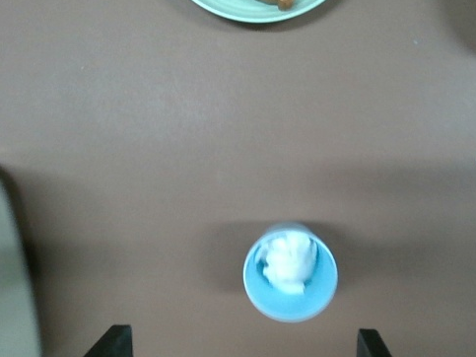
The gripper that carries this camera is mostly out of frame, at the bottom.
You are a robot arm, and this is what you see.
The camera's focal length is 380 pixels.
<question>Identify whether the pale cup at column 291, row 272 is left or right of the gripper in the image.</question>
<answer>right</answer>
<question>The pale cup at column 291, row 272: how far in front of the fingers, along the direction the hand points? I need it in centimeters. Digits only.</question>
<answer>18.7</answer>
